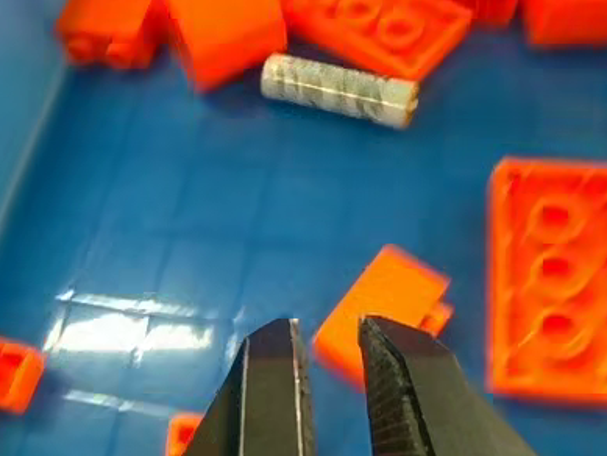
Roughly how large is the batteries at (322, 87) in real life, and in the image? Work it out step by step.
Actual size ≈ 5.2 cm
Opposite edges: (261, 73), (414, 108)
Size in pixels = √((414 - 261)² + (108 - 73)²) = 157 px
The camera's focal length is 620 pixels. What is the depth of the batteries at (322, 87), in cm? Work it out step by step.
Distance from the camera = focal length · actual size / size in pixels = 620 · 5.2 / 157 = 20.5 cm
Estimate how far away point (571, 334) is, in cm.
15.1
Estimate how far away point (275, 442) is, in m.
0.067
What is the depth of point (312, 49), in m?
0.218
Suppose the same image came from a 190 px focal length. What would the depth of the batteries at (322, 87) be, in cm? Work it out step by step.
Distance from the camera = focal length · actual size / size in pixels = 190 · 5.2 / 157 = 6.3 cm
